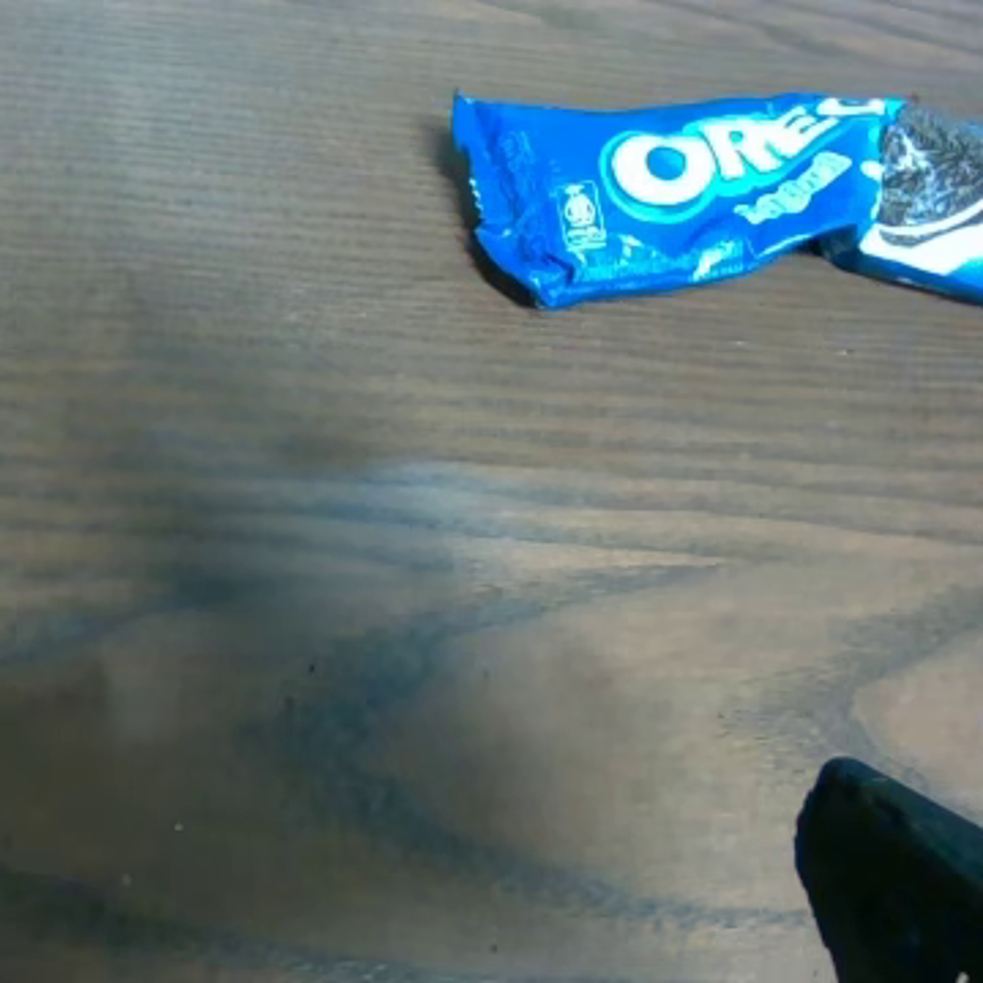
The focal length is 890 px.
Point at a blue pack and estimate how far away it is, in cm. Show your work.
Location: (634, 200)
Opposite edges: (475, 199), (877, 202)
Size in pixels = sqrt((877 - 475)^2 + (202 - 199)^2) = 402 px
Physical size ≈ 10.6 cm
Distance from the camera = focal length * physical size / size in pixels = 890 * 10.6 / 402 = 23.5 cm
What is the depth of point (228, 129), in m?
0.23
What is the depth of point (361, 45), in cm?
25.7
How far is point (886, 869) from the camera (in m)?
0.08
